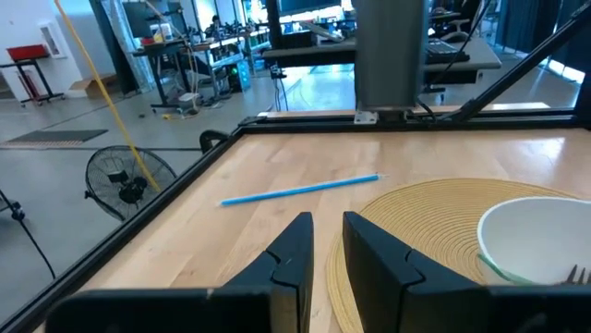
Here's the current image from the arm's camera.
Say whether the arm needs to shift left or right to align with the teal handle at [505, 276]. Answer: Right.
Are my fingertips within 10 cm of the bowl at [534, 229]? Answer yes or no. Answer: No.
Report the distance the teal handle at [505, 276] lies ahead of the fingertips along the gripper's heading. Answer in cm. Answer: Approx. 7.6 cm.
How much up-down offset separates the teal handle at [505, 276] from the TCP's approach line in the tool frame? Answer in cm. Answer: 8.8 cm down.
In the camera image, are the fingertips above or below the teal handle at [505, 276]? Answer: Above.
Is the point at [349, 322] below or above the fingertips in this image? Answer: Below.
